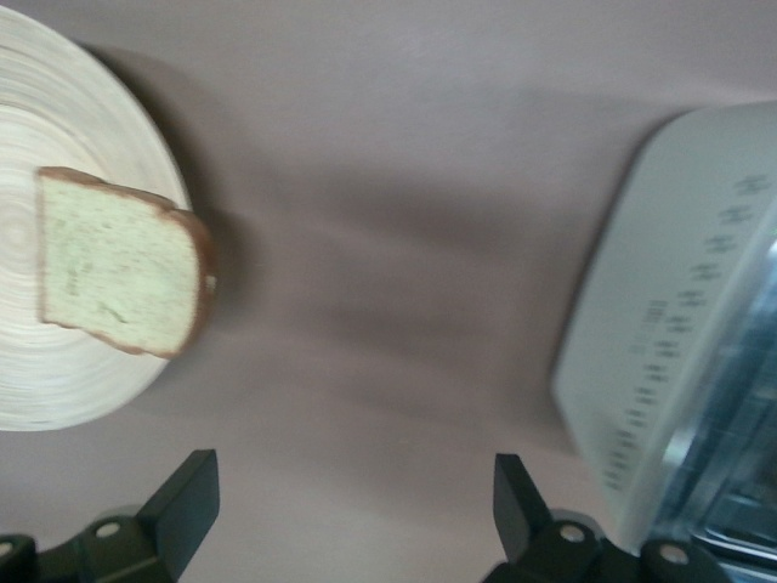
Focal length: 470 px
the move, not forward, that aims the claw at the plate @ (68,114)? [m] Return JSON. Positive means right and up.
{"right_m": -0.225, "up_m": 0.169}

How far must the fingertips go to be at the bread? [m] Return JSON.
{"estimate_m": 0.274}

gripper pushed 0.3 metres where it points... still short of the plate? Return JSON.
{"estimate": false}

